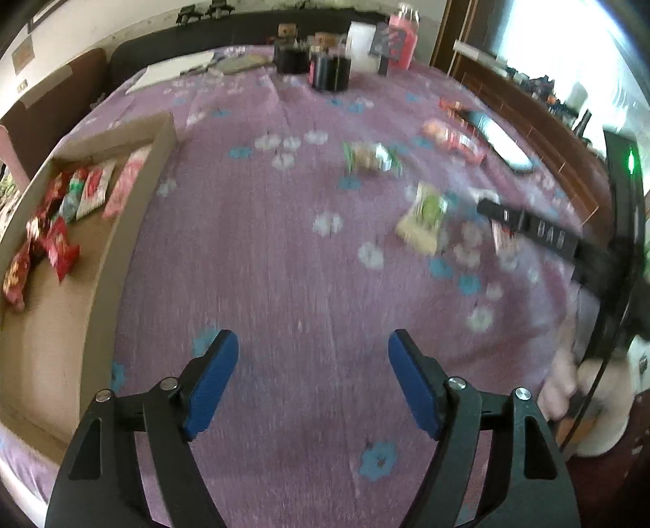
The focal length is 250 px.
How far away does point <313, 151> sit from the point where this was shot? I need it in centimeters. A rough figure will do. 22 cm
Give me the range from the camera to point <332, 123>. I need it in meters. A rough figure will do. 0.25 m
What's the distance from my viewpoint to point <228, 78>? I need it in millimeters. 326 mm
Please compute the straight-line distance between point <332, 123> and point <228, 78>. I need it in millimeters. 248 mm
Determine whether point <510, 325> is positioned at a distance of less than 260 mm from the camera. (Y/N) Y
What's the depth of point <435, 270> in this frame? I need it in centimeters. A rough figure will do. 17 cm
